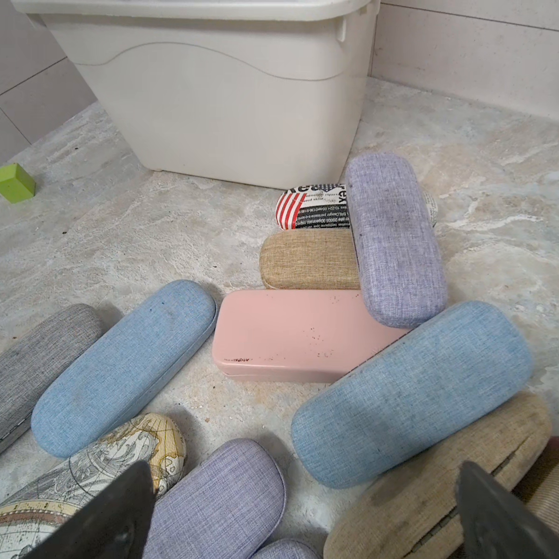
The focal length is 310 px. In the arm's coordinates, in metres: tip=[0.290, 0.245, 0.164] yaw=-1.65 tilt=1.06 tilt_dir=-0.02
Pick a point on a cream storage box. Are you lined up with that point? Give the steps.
Cream storage box: pixel (215, 97)
Spot straight below the gripper: (322, 504)
Error right in the picture ≈ -0.084 m
Error up in the picture ≈ 0.288 m
Picture right, in the arm's axes = (cos(yaw), sin(yaw)) = (cos(-1.65), sin(-1.65)) = (-0.079, -0.997)
Picture up, in the arm's axes = (-sin(yaw), cos(yaw)) = (0.997, -0.079)
Move = error right × picture right + error up × picture up = -0.084 × (-0.079, -0.997) + 0.288 × (0.997, -0.079) = (0.294, 0.061) m
Target = tip + move = (0.290, 0.245) + (0.294, 0.061) = (0.584, 0.306) m
Distance to move = √(0.294² + 0.061²) = 0.300 m
Lined up (within 0.02 m)? 0.300 ≥ 0.02, so no
